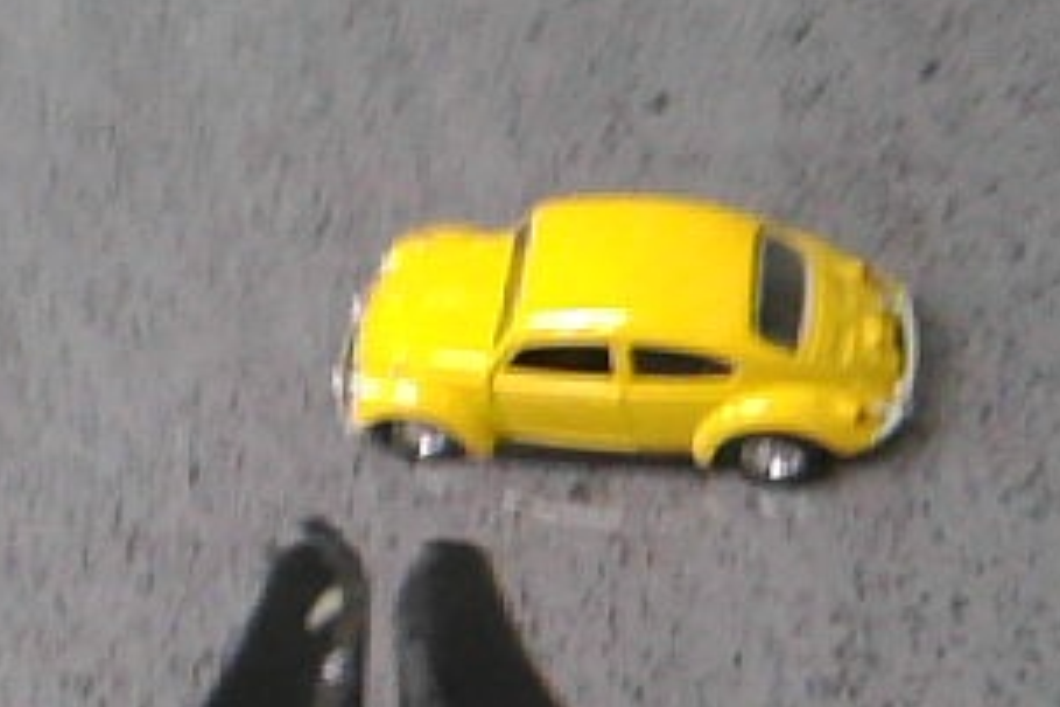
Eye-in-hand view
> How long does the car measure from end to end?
around 110 mm
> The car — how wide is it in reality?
around 50 mm
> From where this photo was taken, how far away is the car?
around 314 mm
